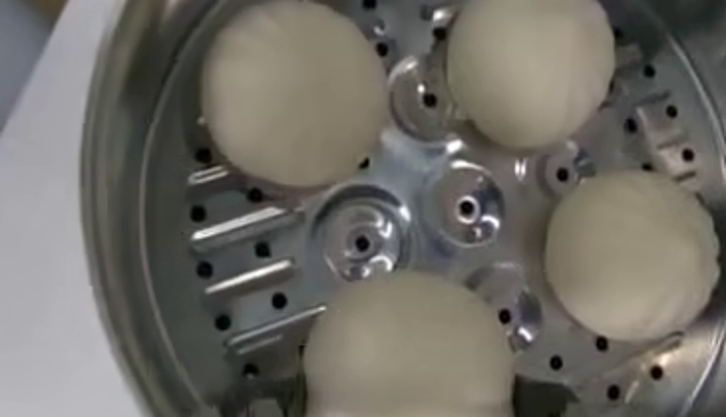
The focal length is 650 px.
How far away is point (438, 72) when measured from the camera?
0.30 m

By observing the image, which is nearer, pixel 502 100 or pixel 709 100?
pixel 502 100

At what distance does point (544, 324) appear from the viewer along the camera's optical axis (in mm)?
292

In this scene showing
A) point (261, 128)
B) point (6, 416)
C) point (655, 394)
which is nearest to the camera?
point (261, 128)

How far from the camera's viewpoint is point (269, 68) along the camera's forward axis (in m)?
0.25

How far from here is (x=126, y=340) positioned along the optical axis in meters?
0.21

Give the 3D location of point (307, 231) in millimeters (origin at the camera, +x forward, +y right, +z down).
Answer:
(280, -24, 10)

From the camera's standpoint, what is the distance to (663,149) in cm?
31.2

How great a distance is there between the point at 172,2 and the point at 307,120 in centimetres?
6.3

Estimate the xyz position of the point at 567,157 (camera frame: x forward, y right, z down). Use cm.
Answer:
(30.4, 9.6, -2.4)

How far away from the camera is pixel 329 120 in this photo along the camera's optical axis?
0.26 meters

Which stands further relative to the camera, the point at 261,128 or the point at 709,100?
the point at 709,100

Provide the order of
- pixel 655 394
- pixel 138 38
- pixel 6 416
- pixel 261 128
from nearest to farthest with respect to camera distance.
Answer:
pixel 138 38, pixel 261 128, pixel 655 394, pixel 6 416

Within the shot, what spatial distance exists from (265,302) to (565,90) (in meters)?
0.15

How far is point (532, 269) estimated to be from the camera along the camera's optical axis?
0.966 ft

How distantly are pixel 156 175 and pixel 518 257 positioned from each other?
0.16m

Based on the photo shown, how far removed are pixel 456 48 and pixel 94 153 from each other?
155mm

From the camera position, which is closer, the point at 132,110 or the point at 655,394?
the point at 132,110

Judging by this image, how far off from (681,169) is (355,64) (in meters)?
0.17

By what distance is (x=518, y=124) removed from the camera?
0.28m

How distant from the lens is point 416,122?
0.966 ft

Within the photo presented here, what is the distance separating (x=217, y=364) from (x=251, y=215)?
0.210 ft

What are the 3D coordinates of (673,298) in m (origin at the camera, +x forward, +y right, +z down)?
(0.258, 0.126, 0.037)
